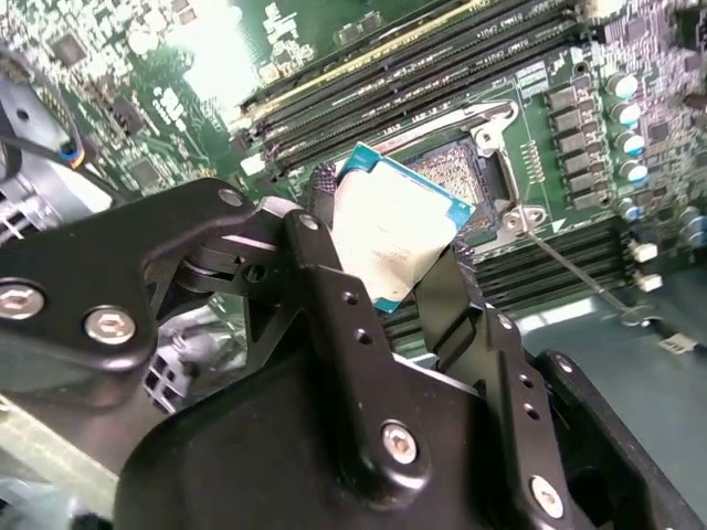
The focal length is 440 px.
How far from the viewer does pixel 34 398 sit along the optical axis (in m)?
0.06

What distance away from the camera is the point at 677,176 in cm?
20.1

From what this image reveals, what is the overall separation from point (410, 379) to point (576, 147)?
154 millimetres

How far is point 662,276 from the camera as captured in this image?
23.2 cm

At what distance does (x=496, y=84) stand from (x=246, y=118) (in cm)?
10.6

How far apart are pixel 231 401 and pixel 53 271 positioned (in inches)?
1.27

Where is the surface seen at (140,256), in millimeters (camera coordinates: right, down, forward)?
(-36, -1, 74)

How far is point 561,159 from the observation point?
0.20 metres

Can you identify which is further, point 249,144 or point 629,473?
point 249,144

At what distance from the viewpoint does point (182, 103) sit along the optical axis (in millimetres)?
196

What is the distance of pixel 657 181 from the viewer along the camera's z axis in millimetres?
203

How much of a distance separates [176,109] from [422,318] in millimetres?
145

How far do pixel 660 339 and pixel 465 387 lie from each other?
0.560ft

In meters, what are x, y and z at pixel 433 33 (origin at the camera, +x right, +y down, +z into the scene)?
(0.033, -0.091, 0.173)

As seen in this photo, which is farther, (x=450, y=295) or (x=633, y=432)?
(x=633, y=432)

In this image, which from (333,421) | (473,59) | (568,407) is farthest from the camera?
(473,59)

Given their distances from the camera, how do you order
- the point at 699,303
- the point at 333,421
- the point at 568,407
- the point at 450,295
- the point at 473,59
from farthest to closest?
the point at 699,303 → the point at 473,59 → the point at 450,295 → the point at 568,407 → the point at 333,421

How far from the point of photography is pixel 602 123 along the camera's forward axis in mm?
190

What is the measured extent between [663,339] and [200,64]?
0.25m

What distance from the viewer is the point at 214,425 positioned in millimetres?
59

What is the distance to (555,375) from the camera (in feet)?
0.35

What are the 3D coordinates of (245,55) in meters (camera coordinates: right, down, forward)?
(-0.045, -0.087, 0.184)

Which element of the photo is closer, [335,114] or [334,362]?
[334,362]
